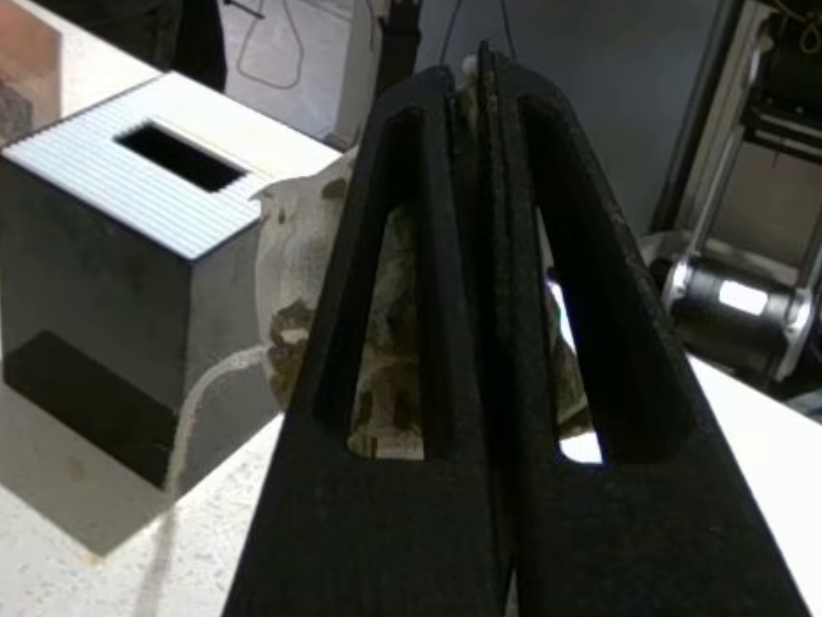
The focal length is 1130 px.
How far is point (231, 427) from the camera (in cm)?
60.5
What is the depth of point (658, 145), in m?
1.803
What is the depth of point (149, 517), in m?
0.577
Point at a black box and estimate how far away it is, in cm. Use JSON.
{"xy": [133, 289], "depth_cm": 54.4}
